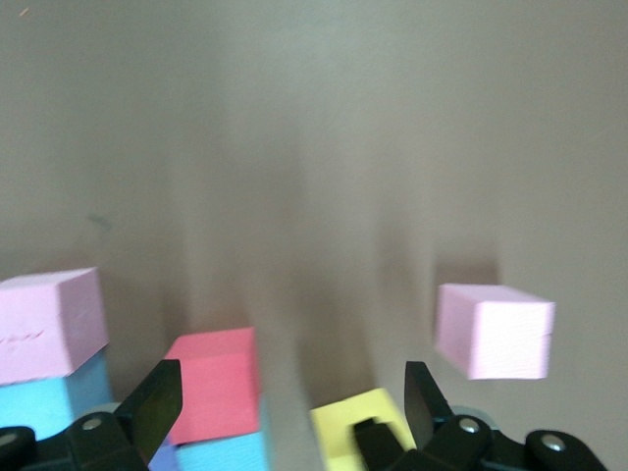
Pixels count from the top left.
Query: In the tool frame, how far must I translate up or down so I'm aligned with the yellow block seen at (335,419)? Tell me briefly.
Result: Move 9.5cm down.
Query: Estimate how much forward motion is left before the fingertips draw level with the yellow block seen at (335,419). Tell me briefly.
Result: The yellow block seen at (335,419) is 13.4cm ahead.
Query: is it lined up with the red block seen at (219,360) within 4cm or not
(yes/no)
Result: No.
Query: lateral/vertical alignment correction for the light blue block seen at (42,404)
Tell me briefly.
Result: Slide 17.3cm to the left and 5.5cm down.
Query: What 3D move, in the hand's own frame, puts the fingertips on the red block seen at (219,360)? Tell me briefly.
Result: Go 5.6cm to the left, 2.8cm down and 9.0cm forward.
